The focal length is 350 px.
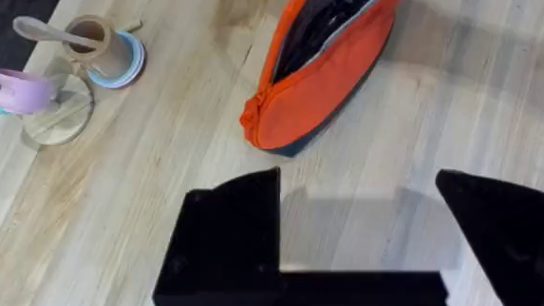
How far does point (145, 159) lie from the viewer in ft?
1.44

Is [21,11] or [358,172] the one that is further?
[21,11]

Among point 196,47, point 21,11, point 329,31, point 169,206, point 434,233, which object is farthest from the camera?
point 21,11

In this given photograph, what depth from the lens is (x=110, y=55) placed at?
0.42m

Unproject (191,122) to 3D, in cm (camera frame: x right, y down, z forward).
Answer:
(-10.1, -3.9, 43.7)

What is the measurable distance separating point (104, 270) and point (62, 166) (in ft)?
0.49

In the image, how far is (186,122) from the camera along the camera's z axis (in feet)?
1.44

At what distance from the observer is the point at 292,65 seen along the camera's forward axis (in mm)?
349

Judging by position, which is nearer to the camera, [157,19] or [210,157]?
[210,157]

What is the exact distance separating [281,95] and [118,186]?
0.25m

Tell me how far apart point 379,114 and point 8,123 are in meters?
0.50

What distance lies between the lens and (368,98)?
1.309ft

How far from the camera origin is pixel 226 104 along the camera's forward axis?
43.3 centimetres

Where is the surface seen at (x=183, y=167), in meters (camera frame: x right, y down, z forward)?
(-0.108, 0.018, 0.425)

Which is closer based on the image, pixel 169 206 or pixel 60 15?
pixel 169 206

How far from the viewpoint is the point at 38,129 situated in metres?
0.47

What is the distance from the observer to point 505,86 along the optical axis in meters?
0.37

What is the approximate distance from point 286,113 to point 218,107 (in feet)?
0.42

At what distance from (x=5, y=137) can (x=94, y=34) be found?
0.20m

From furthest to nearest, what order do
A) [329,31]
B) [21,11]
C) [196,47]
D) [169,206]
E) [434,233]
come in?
[21,11]
[196,47]
[169,206]
[329,31]
[434,233]

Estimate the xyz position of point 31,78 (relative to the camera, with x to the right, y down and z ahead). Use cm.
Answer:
(-25.7, -8.0, 37.6)

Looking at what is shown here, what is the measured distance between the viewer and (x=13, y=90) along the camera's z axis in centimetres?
35.8

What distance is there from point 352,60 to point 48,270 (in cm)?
43.6
